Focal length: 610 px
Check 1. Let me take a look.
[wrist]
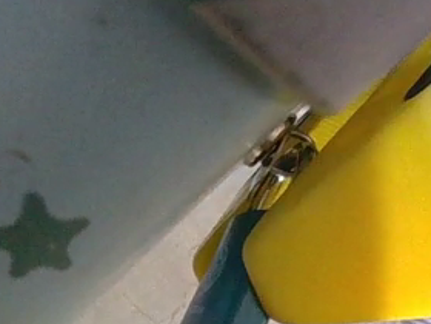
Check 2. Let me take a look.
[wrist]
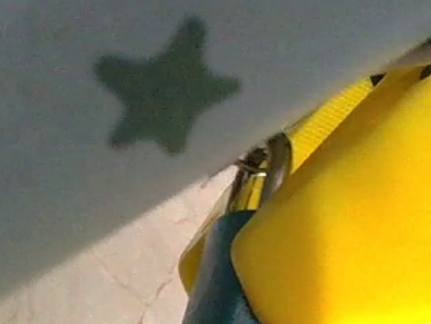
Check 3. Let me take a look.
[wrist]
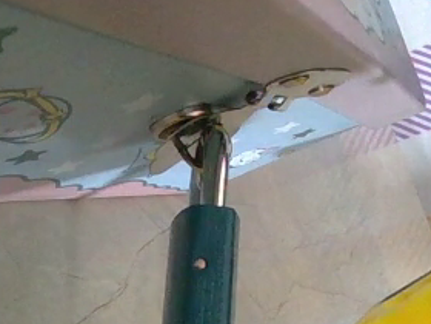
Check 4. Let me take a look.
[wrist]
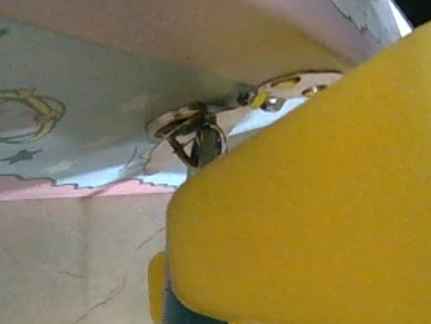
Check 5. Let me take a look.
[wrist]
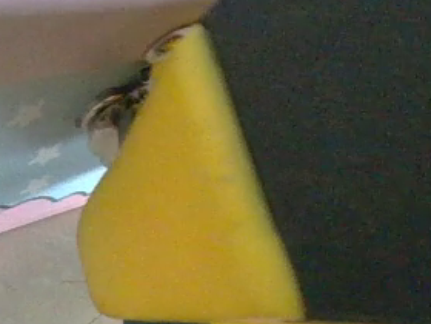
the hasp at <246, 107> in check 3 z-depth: 10.1 cm
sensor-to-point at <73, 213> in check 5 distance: 14.3 cm
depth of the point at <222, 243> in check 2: 9.3 cm
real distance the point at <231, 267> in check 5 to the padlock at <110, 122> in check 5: 5.3 cm
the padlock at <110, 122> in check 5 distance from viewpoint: 10.8 cm
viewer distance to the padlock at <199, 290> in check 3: 8.6 cm
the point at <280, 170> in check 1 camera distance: 11.2 cm
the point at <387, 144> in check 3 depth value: 55.5 cm
